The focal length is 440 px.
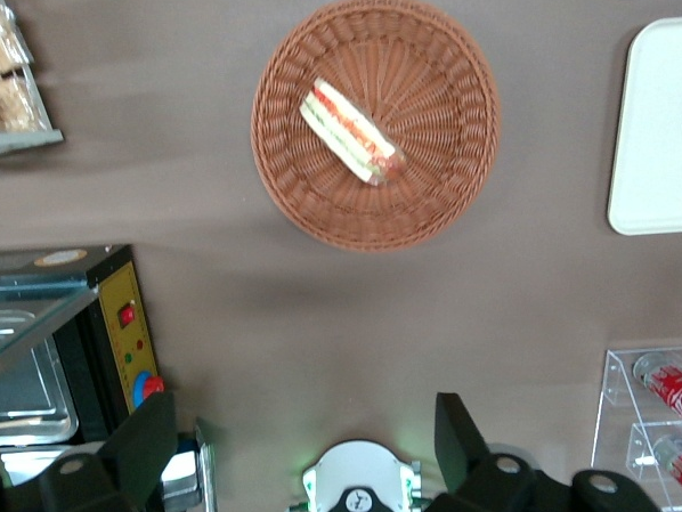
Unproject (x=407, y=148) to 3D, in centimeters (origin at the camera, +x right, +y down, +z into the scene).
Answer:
(8.6, -13.7, 56.7)

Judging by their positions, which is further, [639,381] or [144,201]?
[639,381]

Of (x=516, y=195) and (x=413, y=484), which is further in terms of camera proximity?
(x=413, y=484)

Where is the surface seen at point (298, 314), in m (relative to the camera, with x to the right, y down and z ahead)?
(-0.063, 0.086, 0.656)

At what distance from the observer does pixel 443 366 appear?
683 mm

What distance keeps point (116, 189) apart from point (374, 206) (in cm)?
35.1

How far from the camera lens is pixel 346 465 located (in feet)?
2.21

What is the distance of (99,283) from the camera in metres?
0.53

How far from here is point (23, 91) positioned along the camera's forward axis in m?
0.52

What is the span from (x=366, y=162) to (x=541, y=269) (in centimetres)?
32.8

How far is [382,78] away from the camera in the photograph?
54.0cm

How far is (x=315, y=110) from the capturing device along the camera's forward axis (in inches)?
20.36

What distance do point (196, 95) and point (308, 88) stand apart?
14.4cm

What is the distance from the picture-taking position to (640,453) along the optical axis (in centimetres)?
71.4

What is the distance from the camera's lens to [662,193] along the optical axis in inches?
23.33

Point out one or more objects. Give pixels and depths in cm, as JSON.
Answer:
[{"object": "reddish-brown wicker basket", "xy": [317, 206], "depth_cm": 58.2}, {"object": "cream tray", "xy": [664, 128], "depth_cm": 56.6}, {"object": "sandwich", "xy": [350, 132], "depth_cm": 48.3}]

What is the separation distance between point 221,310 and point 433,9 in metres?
0.48
